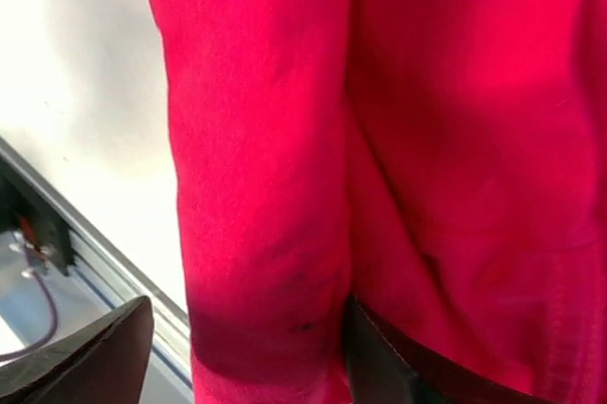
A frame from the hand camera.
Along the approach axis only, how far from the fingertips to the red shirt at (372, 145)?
0.029 meters

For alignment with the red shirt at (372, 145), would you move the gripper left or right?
Right

